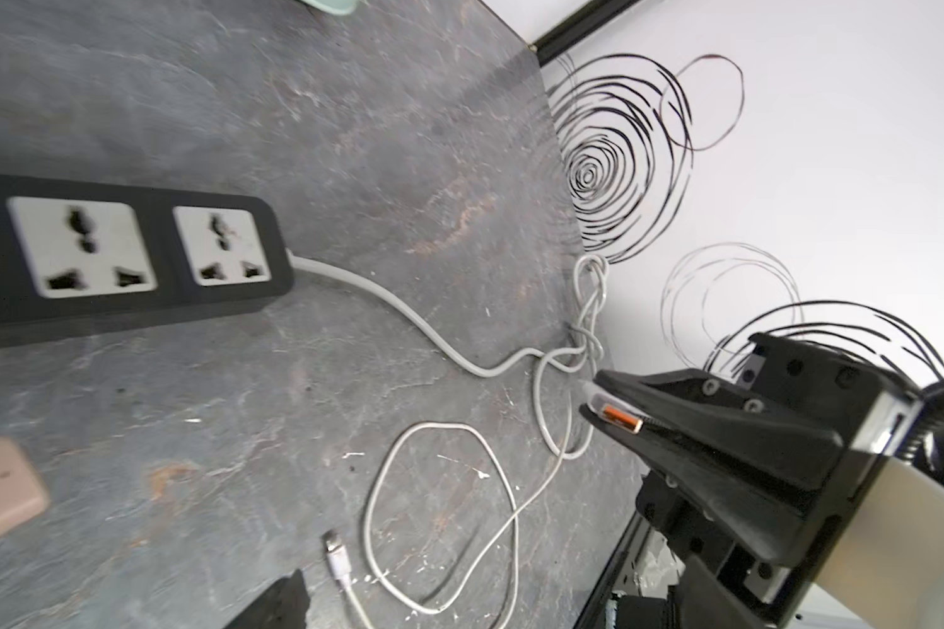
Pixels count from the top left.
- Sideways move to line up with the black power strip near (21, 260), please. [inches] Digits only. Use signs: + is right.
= -6.3
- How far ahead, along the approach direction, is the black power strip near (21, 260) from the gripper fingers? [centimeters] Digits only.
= 7.9
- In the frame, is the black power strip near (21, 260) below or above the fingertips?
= above
